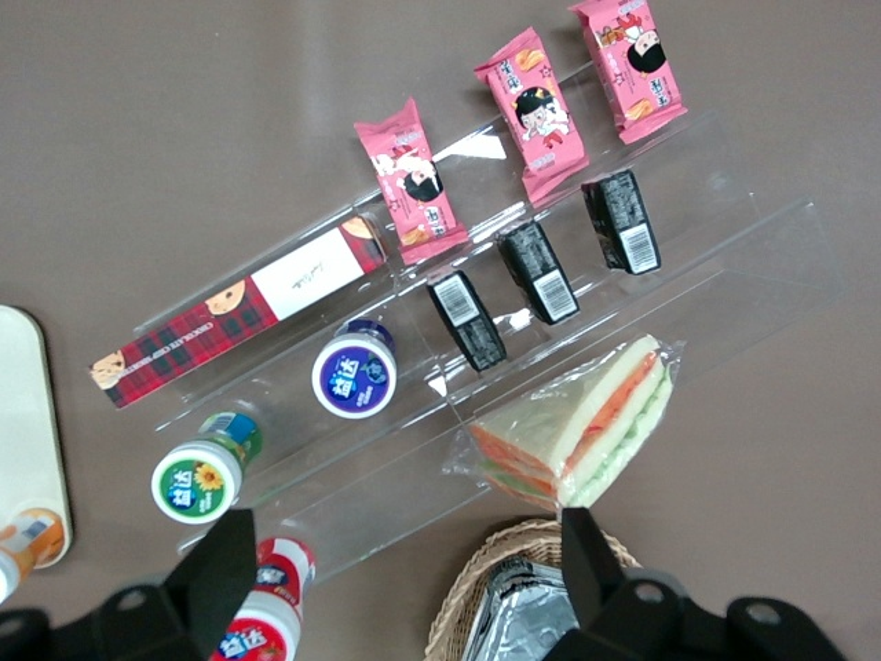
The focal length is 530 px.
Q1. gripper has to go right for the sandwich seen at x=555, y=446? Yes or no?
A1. Yes

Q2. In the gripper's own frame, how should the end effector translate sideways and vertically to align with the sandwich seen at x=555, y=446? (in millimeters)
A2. right by 68 and down by 26

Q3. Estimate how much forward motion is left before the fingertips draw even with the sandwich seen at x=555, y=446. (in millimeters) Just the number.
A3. 131

